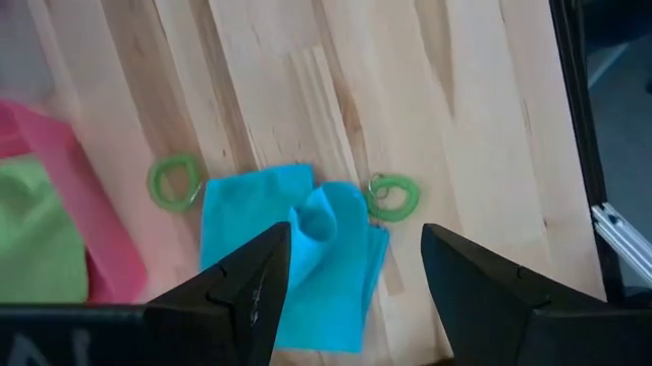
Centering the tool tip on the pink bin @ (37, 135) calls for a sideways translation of 22.1 centimetres to the left.
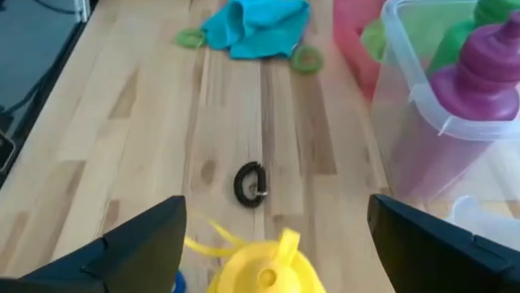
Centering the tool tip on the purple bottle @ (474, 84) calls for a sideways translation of 15.6 centimetres to the right.
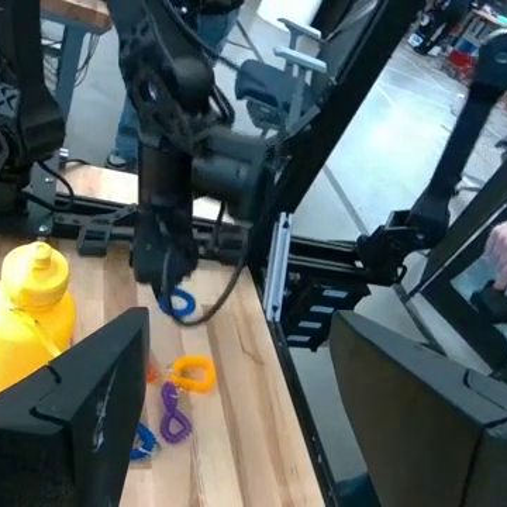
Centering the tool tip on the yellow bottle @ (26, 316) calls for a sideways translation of 14.0 centimetres to the left.
